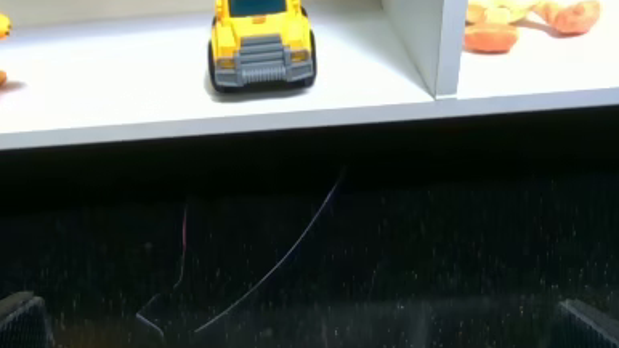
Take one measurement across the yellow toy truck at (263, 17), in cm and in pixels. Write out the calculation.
Actual size ≈ 5.1 cm
Edges: (211, 21), (306, 14)
Size in pixels = sqrt((306 - 211)^2 + (21 - 14)^2) = 95 px
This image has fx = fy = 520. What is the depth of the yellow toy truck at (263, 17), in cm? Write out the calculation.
Depth = focal length * actual size / size in pixels = 520 * 5.1 / 95 = 27.9 cm
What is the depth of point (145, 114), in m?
0.304
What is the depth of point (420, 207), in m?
0.365
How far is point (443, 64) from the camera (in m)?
0.279
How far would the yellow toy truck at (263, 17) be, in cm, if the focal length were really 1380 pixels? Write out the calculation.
Depth = focal length * actual size / size in pixels = 1380 * 5.1 / 95 = 74.1 cm
